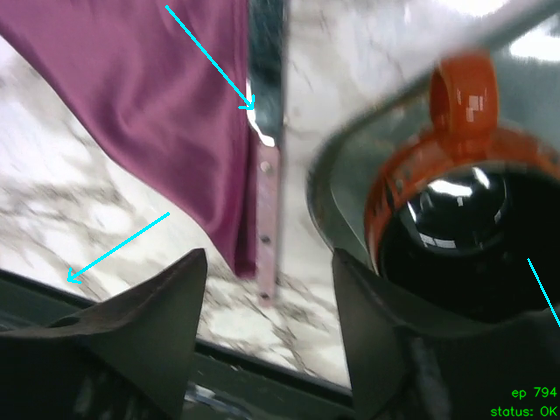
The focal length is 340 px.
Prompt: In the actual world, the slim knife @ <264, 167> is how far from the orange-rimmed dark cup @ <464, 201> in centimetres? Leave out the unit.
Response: 10.3

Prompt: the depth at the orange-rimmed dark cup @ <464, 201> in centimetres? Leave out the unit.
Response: 16.0

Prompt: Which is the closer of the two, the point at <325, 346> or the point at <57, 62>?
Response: point at <57, 62>

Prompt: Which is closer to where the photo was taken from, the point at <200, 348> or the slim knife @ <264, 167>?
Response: slim knife @ <264, 167>

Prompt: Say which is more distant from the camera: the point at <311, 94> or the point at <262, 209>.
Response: point at <262, 209>

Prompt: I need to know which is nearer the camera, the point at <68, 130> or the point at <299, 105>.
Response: point at <299, 105>

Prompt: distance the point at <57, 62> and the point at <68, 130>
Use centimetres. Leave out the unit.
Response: 4.1

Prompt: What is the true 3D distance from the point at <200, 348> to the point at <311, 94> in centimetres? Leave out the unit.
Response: 23.0

